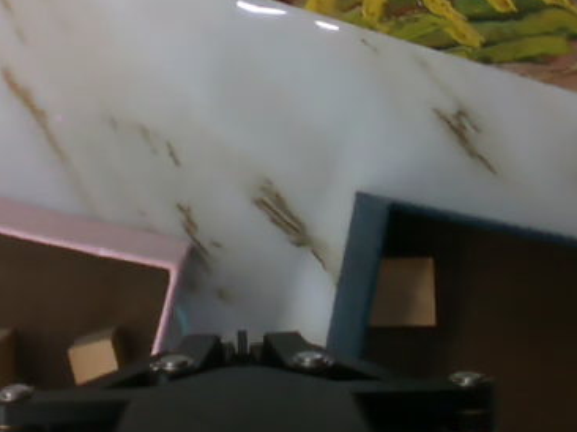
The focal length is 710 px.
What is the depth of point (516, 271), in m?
0.344
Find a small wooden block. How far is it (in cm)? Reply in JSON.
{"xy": [402, 308], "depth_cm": 31.2}
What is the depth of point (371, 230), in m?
0.292
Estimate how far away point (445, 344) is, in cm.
34.3
